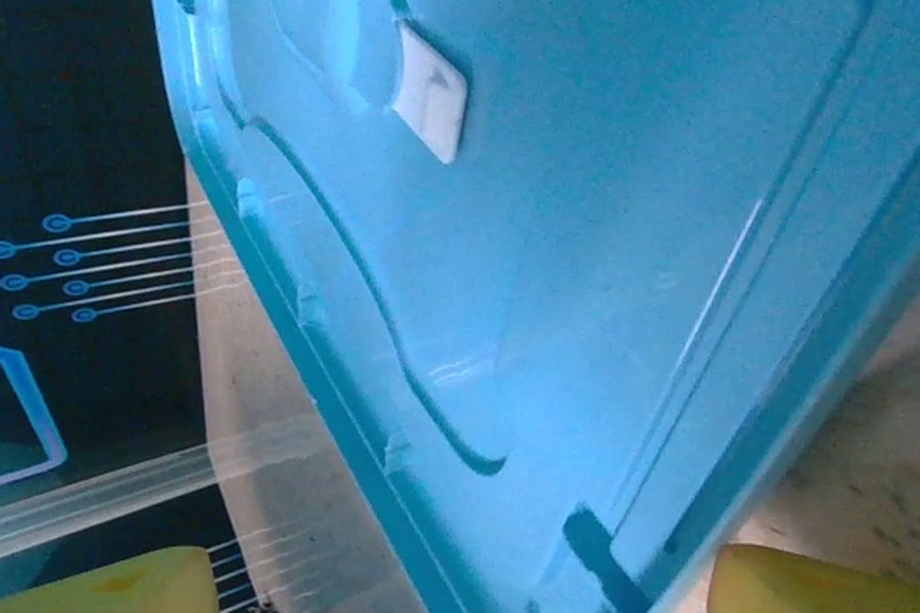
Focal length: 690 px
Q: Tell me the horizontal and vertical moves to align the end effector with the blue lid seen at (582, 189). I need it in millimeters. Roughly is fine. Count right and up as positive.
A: (20, 43)
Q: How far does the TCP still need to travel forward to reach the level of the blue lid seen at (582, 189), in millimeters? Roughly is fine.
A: 43
